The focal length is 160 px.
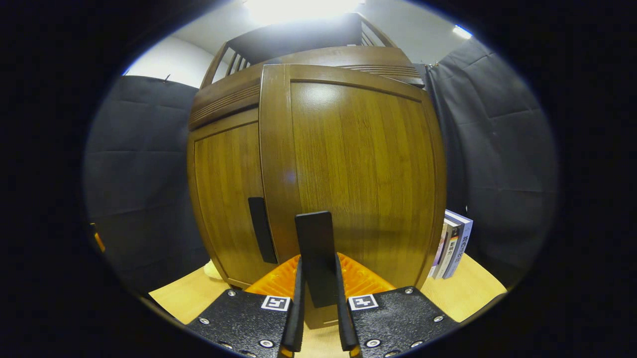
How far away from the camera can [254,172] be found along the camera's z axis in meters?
0.276

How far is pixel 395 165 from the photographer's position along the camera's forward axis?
0.188 m

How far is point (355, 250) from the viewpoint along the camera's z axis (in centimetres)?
17.9

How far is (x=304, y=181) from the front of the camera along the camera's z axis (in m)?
0.161

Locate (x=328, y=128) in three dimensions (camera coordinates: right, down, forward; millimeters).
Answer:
(9, -67, 162)

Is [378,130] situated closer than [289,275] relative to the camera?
No

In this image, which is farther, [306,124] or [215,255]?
[215,255]

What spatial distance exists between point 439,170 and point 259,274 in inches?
17.54

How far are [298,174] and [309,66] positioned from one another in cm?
15.5

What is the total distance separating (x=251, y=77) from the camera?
0.868 ft

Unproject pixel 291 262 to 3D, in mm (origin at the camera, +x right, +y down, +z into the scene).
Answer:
(-24, 79, 121)

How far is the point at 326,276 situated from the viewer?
130 millimetres

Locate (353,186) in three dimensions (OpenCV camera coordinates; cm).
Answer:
(3.8, 0.4, 17.6)

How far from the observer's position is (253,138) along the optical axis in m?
0.269

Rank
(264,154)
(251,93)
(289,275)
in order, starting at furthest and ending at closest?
(251,93) → (264,154) → (289,275)

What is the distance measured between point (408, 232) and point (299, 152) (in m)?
0.198

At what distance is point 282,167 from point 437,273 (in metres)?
0.574

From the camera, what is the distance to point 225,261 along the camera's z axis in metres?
0.321

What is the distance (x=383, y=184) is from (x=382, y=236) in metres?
0.079

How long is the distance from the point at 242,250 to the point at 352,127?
0.349 m

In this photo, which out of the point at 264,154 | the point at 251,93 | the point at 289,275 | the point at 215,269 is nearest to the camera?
the point at 289,275

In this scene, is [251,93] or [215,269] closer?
[251,93]

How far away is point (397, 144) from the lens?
0.187m
